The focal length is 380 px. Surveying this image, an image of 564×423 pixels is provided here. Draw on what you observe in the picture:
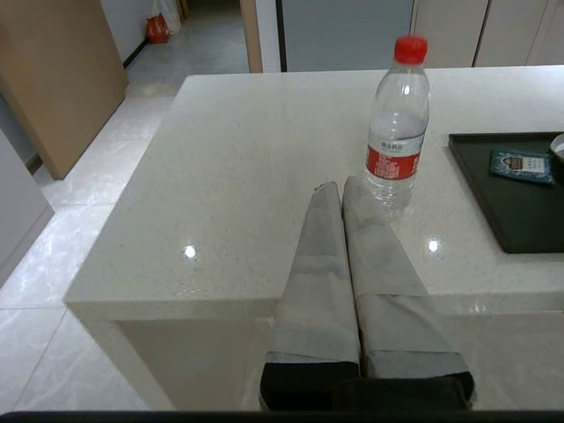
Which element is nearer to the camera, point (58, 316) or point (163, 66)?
point (58, 316)

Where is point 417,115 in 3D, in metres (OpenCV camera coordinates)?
(0.144, -0.102, 0.398)

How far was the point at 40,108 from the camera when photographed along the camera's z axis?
179.0 centimetres

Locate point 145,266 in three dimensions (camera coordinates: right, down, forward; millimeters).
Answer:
(-158, 64, 454)

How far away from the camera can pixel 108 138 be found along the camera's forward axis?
7.317ft

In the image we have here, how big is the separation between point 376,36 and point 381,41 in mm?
33

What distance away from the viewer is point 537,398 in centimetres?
104.4

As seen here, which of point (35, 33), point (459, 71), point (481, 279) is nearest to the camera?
point (481, 279)

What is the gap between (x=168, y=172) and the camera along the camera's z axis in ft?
1.923

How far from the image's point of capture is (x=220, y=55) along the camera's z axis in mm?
3056

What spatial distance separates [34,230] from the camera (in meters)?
1.669

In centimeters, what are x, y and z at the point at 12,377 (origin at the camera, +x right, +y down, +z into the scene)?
(-84.7, 52.3, 123.6)

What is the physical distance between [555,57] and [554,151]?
151.2 centimetres

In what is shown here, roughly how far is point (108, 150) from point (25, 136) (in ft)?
1.302

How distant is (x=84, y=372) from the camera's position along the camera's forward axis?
1.225 meters

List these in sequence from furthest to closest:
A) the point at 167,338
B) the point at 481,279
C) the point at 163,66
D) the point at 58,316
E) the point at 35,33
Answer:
the point at 163,66
the point at 35,33
the point at 58,316
the point at 167,338
the point at 481,279

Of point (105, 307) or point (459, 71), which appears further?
point (459, 71)

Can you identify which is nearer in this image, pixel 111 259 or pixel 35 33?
pixel 111 259

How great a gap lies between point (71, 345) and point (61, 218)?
69.3cm

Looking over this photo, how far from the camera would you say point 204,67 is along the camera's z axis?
2.901 metres

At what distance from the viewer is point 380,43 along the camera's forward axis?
5.611 ft

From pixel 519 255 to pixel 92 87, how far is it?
2336 millimetres

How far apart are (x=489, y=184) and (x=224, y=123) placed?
0.439 metres
